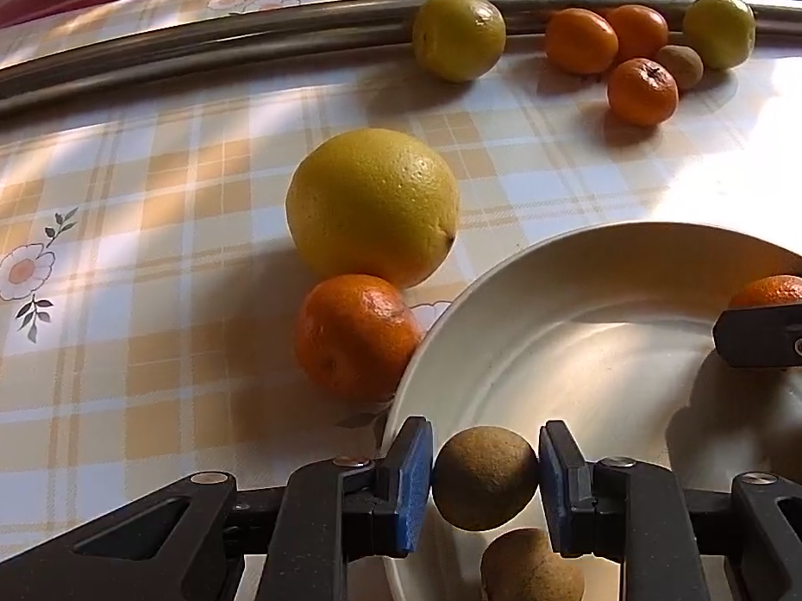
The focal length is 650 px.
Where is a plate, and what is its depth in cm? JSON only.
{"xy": [591, 329], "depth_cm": 22.3}
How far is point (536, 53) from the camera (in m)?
0.351
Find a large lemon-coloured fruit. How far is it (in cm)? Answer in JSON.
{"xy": [371, 197], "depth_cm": 19.6}
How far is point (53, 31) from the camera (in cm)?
35.7
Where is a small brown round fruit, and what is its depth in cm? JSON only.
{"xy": [485, 466], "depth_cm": 13.4}
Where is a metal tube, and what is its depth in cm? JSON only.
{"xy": [375, 21], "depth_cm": 32.4}
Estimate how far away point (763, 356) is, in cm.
17.6
